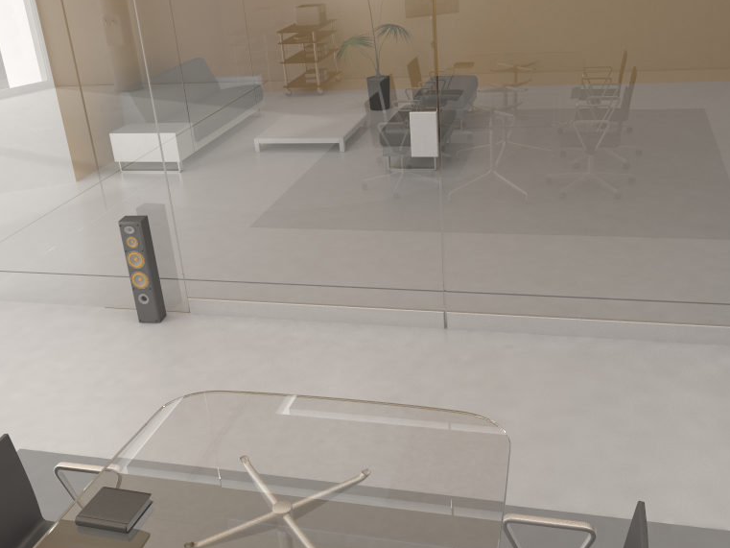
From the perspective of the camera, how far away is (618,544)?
338cm

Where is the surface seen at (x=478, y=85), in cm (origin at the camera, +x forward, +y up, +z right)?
(452, 99, 59)

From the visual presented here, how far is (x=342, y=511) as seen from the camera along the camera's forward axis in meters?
2.58

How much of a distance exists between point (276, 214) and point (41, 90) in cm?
165

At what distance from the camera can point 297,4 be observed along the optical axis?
4.59m

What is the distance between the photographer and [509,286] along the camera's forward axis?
494 cm

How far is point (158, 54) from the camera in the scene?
4909 millimetres

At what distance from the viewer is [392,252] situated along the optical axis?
5.05 metres

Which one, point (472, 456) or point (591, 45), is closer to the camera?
point (472, 456)

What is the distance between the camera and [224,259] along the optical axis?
17.6 feet

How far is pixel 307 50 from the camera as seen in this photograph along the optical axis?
4.68m

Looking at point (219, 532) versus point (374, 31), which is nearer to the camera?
point (219, 532)

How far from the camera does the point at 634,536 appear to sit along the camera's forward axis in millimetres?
2368

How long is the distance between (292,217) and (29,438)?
193 centimetres

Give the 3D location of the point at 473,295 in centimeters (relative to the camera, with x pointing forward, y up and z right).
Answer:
(502, -13, 64)

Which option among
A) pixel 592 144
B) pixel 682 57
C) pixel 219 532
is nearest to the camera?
pixel 219 532

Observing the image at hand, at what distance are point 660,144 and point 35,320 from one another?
4.08 metres

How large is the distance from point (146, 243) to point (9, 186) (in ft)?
3.57

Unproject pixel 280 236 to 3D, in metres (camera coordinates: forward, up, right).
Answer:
(5.20, 0.23, -0.52)

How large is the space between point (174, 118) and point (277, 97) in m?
0.68

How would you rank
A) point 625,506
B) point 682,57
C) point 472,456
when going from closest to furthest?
1. point 472,456
2. point 625,506
3. point 682,57

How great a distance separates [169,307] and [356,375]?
1.60 meters

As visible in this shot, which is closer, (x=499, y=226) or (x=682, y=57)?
(x=682, y=57)
